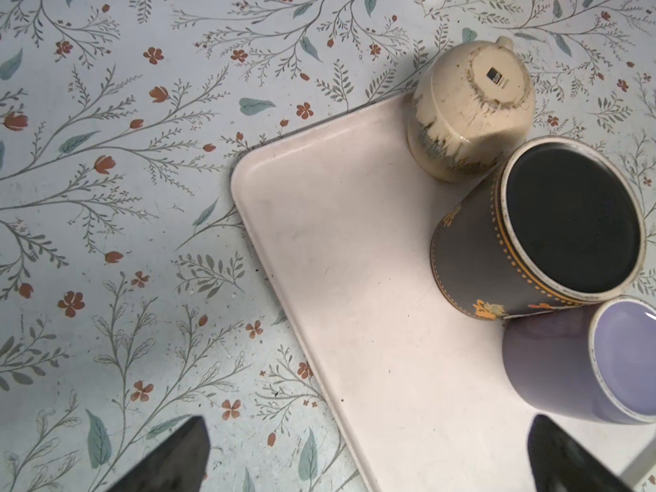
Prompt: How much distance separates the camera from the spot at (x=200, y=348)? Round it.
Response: 26 cm or so.

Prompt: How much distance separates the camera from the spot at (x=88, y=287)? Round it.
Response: 26 cm or so.

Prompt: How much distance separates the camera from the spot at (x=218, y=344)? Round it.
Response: 26 cm or so.

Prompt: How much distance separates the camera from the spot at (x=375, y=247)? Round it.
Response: 28 cm or so.

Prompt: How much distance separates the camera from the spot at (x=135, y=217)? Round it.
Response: 28 cm or so.

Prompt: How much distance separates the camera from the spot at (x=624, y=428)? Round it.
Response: 25 cm or so.

